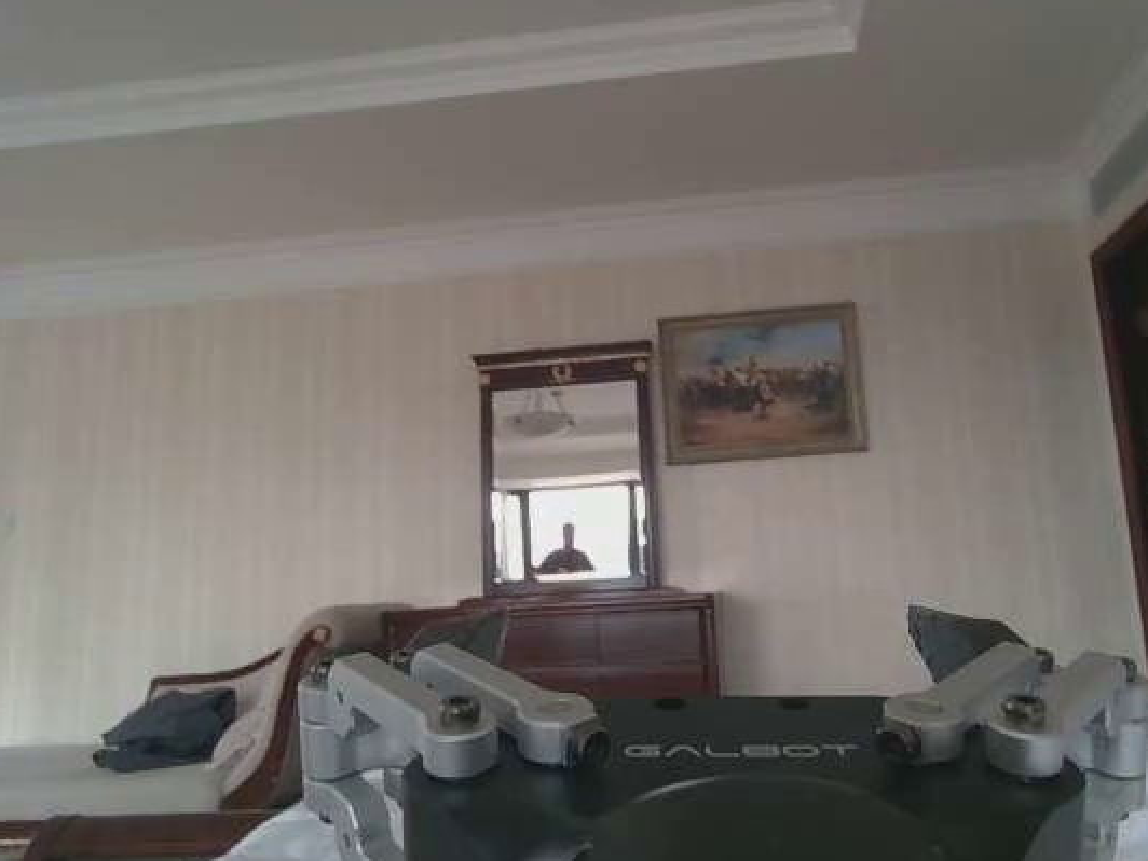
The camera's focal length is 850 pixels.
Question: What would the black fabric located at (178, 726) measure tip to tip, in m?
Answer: ~0.43 m

